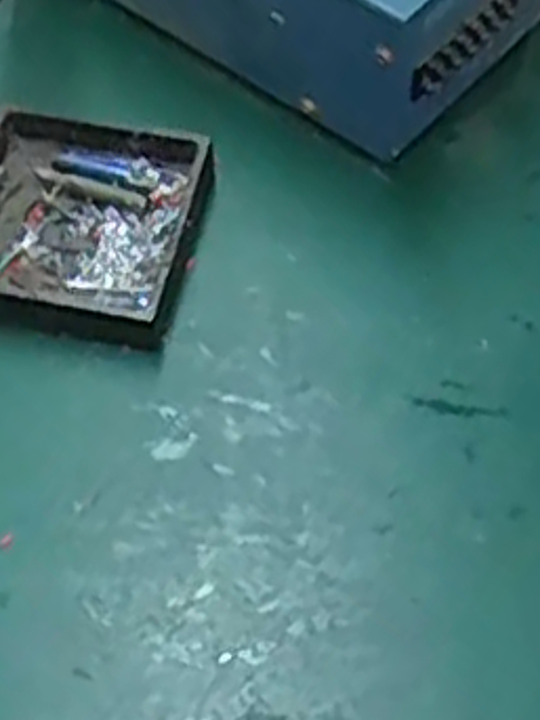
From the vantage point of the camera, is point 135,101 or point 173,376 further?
point 135,101

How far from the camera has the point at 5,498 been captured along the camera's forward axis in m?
0.373

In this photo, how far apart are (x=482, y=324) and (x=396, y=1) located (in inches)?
4.09

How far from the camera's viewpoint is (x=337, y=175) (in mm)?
444

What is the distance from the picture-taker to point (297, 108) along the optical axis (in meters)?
0.454

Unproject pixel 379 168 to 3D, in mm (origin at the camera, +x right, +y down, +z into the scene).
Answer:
(37, -65, 442)

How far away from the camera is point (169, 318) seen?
407mm

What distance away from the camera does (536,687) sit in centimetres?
34.6

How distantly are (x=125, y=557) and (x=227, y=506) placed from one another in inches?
1.26

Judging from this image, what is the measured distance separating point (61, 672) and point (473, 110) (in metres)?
0.241

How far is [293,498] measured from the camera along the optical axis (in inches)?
14.76

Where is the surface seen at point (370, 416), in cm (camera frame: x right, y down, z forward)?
(3.0, 1.7, 39.1)

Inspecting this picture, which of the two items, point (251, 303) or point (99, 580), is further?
point (251, 303)

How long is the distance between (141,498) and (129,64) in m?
0.183

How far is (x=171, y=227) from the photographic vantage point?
41.4 cm

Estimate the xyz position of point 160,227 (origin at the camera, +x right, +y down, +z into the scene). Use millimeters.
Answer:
(-35, -42, 416)

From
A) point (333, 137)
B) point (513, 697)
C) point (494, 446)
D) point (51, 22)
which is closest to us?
point (513, 697)

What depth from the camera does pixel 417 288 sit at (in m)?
0.419

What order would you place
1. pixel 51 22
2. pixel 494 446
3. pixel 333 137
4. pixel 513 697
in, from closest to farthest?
pixel 513 697
pixel 494 446
pixel 333 137
pixel 51 22

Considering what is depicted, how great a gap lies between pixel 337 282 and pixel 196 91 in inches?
3.94

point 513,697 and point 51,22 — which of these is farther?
point 51,22

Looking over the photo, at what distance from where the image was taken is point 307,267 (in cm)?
42.3

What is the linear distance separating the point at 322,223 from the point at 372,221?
1.7 centimetres
